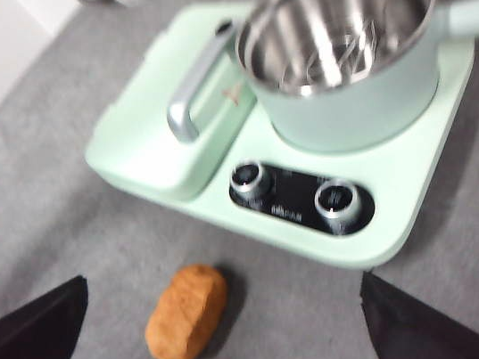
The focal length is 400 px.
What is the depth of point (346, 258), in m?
0.305
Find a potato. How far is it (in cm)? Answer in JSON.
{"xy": [185, 314], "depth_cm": 34.9}
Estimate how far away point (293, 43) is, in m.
0.350
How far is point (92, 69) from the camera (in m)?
0.730
